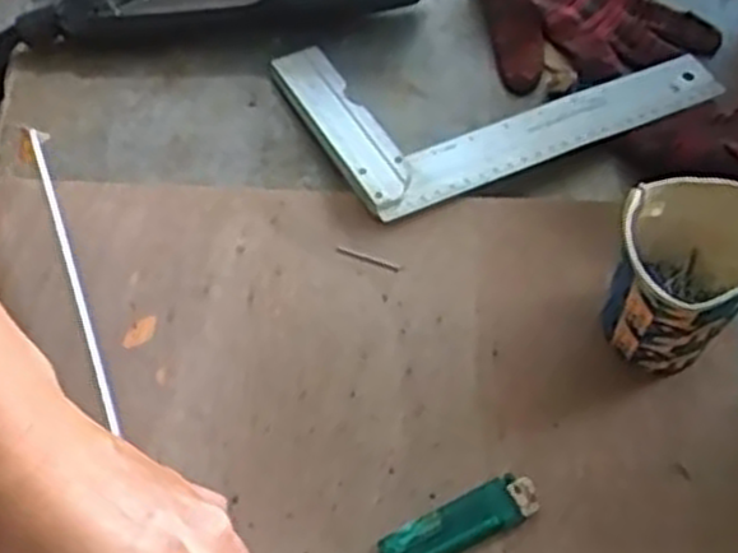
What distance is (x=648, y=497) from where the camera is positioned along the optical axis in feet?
1.627

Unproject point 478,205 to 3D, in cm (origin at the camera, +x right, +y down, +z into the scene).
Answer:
(6.4, -4.2, 58.0)

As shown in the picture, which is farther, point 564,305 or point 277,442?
point 564,305

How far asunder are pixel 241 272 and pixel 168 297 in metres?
0.042

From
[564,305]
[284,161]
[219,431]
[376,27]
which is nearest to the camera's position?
[219,431]

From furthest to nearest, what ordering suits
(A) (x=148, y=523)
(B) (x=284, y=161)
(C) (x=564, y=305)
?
(B) (x=284, y=161), (C) (x=564, y=305), (A) (x=148, y=523)

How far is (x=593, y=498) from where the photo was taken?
49.4 centimetres

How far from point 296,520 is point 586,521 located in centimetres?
14.3

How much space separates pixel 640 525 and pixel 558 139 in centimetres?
23.1

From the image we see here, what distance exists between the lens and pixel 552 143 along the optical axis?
1.941 ft

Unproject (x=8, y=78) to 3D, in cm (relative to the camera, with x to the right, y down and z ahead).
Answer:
(-23.3, -12.8, 63.3)

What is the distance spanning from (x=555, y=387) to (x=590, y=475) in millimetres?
50

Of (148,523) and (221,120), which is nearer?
(148,523)

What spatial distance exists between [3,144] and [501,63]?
0.323 metres

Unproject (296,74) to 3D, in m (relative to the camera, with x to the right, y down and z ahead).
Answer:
(-0.046, -0.127, 0.620)

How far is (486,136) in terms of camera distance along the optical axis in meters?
0.605

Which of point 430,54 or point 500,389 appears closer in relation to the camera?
point 500,389

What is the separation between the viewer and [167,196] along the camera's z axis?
568 mm

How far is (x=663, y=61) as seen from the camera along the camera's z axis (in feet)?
2.156

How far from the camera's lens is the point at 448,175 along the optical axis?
0.573 metres

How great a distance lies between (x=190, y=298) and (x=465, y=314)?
5.96 inches

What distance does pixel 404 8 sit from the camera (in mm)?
682

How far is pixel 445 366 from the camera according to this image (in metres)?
0.529
